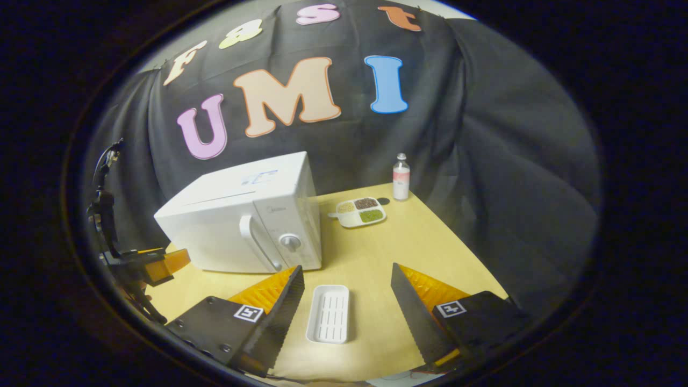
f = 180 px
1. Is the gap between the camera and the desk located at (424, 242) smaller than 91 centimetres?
Yes
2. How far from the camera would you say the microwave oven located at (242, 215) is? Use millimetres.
Around 274 millimetres
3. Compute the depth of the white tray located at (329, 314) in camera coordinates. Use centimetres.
Around 26.0 centimetres
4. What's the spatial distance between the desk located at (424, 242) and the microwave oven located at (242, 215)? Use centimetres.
Around 44.1 centimetres
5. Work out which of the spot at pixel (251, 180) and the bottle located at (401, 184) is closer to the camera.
The spot at pixel (251, 180)
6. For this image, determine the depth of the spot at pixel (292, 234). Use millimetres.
Around 308 millimetres
